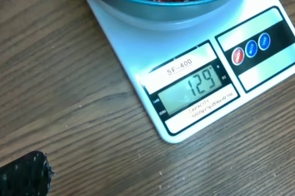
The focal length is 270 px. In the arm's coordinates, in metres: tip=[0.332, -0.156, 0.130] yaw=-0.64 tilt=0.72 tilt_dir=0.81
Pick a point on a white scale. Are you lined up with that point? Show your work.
White scale: pixel (189, 80)
Spot straight below the gripper: (163, 154)
Offset right in the image ≈ 0.018 m
Offset up in the image ≈ 0.060 m
Image right, in the arm's axes = (cos(yaw), sin(yaw)) = (cos(-0.64), sin(-0.64)) = (0.802, -0.597)
Image up, in the arm's axes = (-sin(yaw), cos(yaw)) = (0.597, 0.802)
Move = offset right × image right + offset up × image up = 0.018 × (0.802, -0.597) + 0.060 × (0.597, 0.802) = (0.050, 0.037) m
New position = tip + move = (0.332, -0.156) + (0.050, 0.037) = (0.382, -0.119) m
Distance to move = √(0.050² + 0.037²) = 0.062 m
Lined up (within 0.02 m)? 0.062 ≥ 0.02, so no
